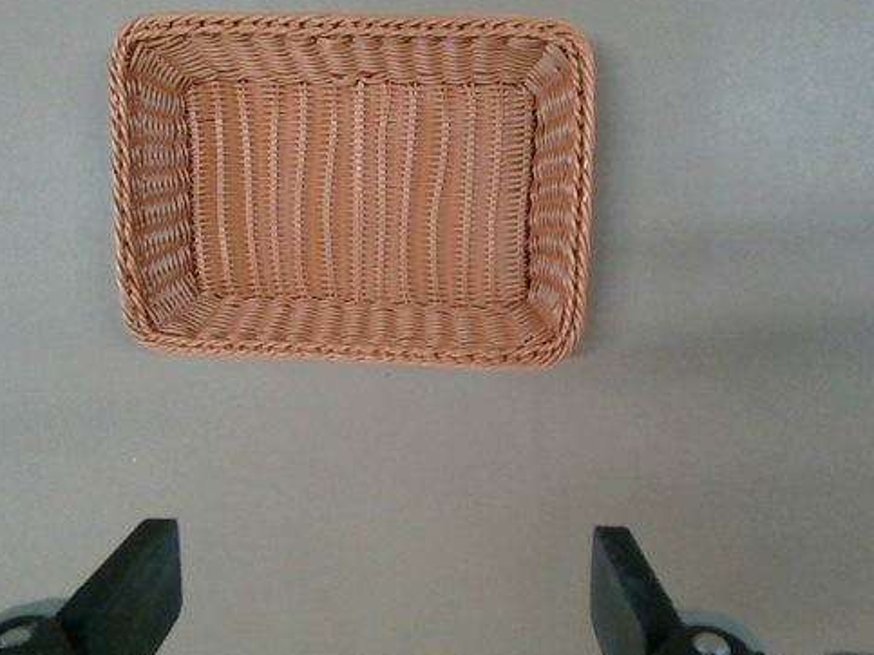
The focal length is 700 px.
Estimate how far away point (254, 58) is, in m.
0.522
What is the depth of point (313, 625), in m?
0.614
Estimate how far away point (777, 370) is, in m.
0.556
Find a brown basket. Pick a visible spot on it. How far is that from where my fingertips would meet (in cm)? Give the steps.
Where the fingertips would meet: pixel (387, 564), depth: about 16.4 cm
Brown basket: pixel (350, 187), depth: about 55.6 cm
Ahead = object depth - fingertip depth = 55.6 - 16.4 = 39.2 cm
Right of the fingertips: about -5.4 cm
Down from the fingertips: about -15.1 cm
Total distance = sqrt(ahead^2 + right^2 + down^2) = sqrt(39.2^2 + (-5.4)^2 + (-15.1)^2) = 42.4 cm
